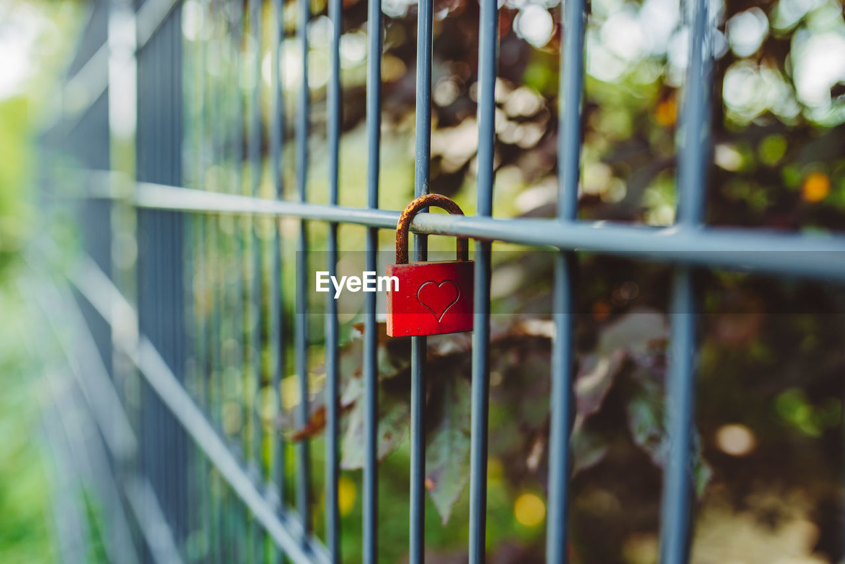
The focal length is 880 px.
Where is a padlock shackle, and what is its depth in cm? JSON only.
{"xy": [413, 212], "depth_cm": 38.5}
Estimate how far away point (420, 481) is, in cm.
41.3
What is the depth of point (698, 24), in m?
0.28
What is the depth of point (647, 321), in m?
0.50
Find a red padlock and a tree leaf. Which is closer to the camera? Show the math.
Red padlock: pixel (429, 283), depth ≈ 37.9 cm
Tree leaf: pixel (449, 448), depth ≈ 42.7 cm
Compare the depths: 37.9 < 42.7
Closer to the camera: red padlock
